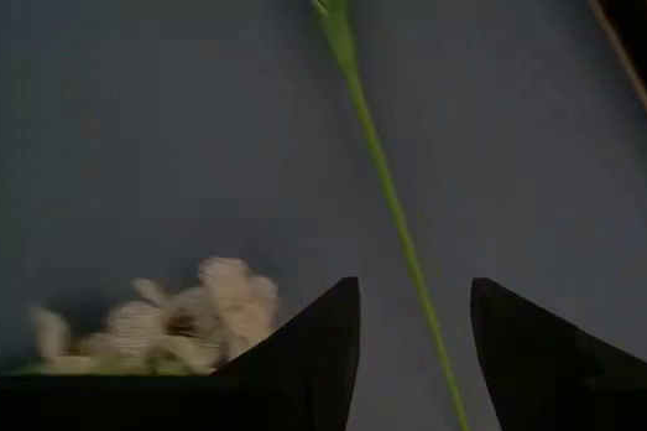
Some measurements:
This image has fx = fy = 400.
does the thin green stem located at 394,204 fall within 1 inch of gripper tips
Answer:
No.
